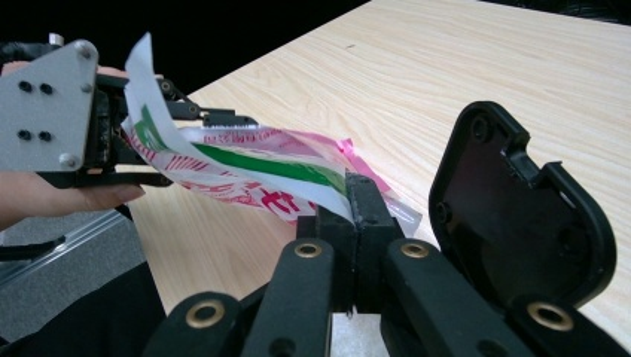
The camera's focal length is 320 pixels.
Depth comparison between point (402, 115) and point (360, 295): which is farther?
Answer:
point (402, 115)
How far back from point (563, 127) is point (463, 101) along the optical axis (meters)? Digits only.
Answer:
0.052
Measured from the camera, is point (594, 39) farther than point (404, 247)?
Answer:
yes
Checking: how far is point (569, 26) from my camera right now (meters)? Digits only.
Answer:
0.410
